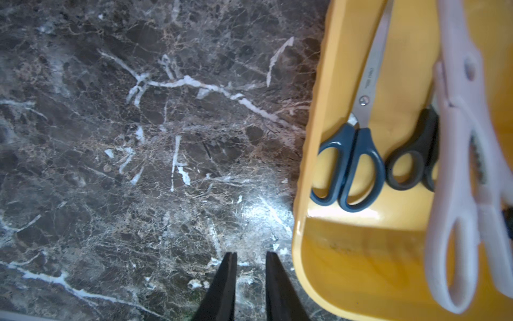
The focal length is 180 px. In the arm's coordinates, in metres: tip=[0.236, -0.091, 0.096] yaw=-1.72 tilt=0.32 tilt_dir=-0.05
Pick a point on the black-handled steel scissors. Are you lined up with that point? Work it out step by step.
Black-handled steel scissors: at (421, 146)
Going straight down, the gripper lands at: (254, 199)
Error right in the picture ≈ 0.141 m
Error up in the picture ≈ 0.051 m
Picture right, in the arm's axes = (cos(yaw), sin(yaw)) = (cos(-1.72), sin(-1.72)) = (-0.149, -0.989)
Picture up, in the arm's axes = (-sin(yaw), cos(yaw)) = (0.989, -0.149)
Move = error right × picture right + error up × picture up = 0.141 × (-0.149, -0.989) + 0.051 × (0.989, -0.149) = (0.029, -0.147) m
New position = tip + move = (0.236, -0.091) + (0.029, -0.147) = (0.265, -0.238) m
Length of the move = √(0.029² + (-0.147)²) = 0.150 m
Lined up (within 0.02 m)? 0.150 ≥ 0.02, so no
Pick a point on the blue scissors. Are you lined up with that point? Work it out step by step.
Blue scissors: at (351, 141)
Going straight down, the gripper lands at: (254, 199)
Error right in the picture ≈ 0.084 m
Error up in the picture ≈ 0.055 m
Picture right, in the arm's axes = (cos(yaw), sin(yaw)) = (cos(-1.72), sin(-1.72)) = (-0.149, -0.989)
Picture up, in the arm's axes = (-sin(yaw), cos(yaw)) = (0.989, -0.149)
Move = error right × picture right + error up × picture up = 0.084 × (-0.149, -0.989) + 0.055 × (0.989, -0.149) = (0.042, -0.091) m
New position = tip + move = (0.236, -0.091) + (0.042, -0.091) = (0.278, -0.182) m
Length of the move = √(0.042² + (-0.091)²) = 0.100 m
Lined up (within 0.02 m)? 0.100 ≥ 0.02, so no
